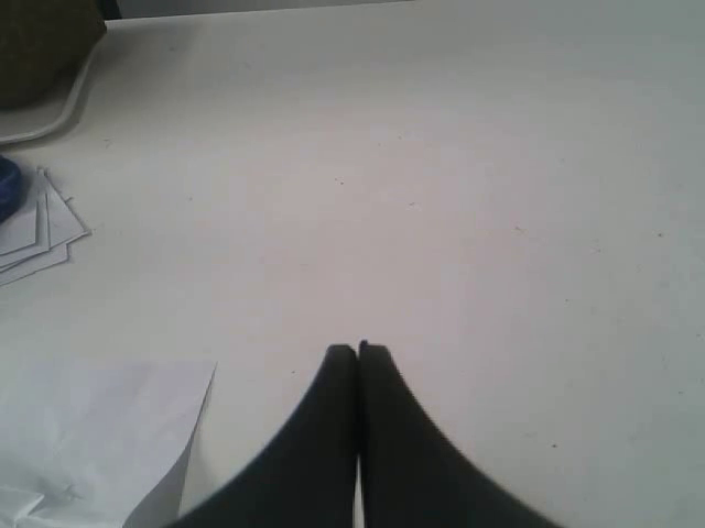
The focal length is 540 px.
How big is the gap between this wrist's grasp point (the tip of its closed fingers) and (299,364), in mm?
168

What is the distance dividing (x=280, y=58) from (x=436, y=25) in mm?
176

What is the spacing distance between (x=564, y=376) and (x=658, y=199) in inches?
6.45

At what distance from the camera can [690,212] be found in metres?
0.35

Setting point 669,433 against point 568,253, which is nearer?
point 669,433

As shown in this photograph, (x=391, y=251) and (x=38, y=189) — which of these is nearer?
(x=391, y=251)

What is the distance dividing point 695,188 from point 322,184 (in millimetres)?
253

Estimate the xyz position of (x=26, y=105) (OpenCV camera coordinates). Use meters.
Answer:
(-0.304, -0.127, 0.515)

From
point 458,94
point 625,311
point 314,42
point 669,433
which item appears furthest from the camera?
point 314,42

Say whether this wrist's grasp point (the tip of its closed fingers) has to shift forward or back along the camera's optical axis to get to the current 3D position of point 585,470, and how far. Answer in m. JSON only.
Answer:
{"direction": "forward", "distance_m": 0.114}

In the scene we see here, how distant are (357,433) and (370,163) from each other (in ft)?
1.10

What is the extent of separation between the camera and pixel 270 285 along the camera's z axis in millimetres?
325

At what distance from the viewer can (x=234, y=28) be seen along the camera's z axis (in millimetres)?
628

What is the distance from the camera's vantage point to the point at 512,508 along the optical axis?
0.203ft

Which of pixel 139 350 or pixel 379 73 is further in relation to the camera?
pixel 379 73

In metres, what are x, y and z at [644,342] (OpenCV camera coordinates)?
(0.149, 0.052, 0.278)

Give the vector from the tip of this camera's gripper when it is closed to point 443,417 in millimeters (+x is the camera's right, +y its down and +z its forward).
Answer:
(42, 51, 135)

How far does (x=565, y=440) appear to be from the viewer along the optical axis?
0.24 metres

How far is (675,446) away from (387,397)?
0.687ft

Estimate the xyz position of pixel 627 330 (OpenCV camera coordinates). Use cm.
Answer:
(14.4, 4.7, 28.4)

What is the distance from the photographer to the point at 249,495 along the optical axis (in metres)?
0.07

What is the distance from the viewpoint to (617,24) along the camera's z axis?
0.56 meters

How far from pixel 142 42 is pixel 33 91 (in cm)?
14.6

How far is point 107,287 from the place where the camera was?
333 millimetres

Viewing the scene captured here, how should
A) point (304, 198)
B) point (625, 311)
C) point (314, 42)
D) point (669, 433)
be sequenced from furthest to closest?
point (314, 42) → point (304, 198) → point (625, 311) → point (669, 433)

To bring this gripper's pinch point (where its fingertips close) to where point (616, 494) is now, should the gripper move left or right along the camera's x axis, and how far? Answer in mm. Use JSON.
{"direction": "right", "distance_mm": 108}

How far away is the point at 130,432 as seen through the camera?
26.2cm
